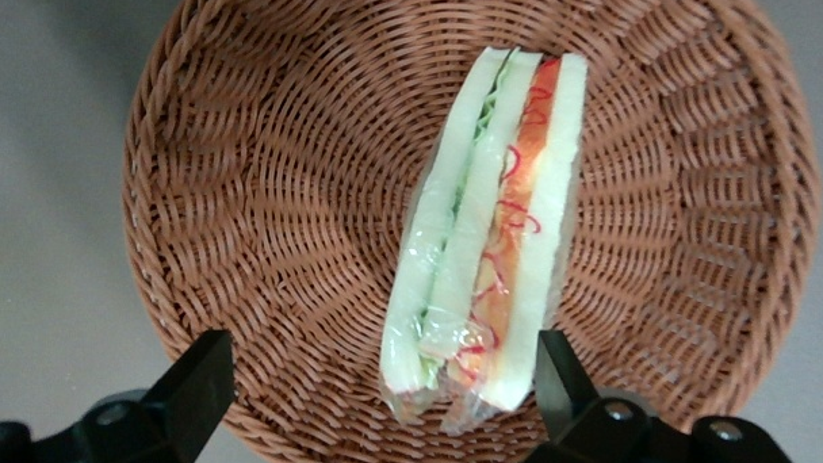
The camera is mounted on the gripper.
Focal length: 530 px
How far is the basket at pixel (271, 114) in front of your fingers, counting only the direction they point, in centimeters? 11.0
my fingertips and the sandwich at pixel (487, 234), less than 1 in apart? no
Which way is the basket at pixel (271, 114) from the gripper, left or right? left
